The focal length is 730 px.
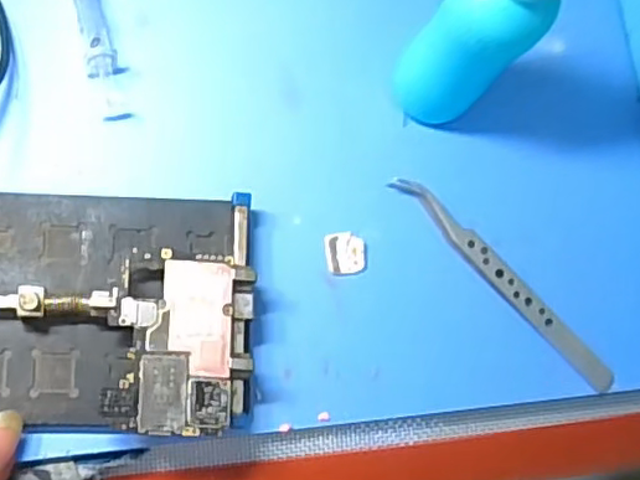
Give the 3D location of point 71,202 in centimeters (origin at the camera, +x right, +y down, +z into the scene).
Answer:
(-9.7, -1.5, 27.5)

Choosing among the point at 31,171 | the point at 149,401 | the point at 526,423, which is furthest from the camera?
the point at 526,423

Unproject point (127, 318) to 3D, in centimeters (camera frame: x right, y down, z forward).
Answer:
(-7.0, 2.8, 25.5)

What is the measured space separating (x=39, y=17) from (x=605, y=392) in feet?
0.908

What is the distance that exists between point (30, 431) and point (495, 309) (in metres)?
0.189

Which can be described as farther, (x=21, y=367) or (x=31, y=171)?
(x=31, y=171)

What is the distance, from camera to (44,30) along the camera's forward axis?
0.295 m

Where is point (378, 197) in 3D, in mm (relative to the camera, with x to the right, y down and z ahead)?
(23, -17, 311)

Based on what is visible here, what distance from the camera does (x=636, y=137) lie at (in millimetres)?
345

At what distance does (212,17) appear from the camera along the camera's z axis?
316 mm

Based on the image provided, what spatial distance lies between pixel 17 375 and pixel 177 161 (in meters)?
0.107

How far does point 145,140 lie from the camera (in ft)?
0.974

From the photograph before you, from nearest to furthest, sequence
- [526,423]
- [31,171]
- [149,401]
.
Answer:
[149,401] → [31,171] → [526,423]

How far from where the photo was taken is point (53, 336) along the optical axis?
262 mm

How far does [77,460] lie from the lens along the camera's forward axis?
0.849 feet

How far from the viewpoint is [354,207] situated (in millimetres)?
309

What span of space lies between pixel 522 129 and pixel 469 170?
2.9 centimetres

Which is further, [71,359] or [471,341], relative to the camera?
[471,341]

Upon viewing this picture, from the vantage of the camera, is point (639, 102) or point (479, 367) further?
point (639, 102)

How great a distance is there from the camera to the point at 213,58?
31.2cm

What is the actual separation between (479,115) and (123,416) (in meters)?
0.194

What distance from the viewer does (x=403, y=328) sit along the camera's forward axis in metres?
0.303

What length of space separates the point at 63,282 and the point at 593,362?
21.3 centimetres
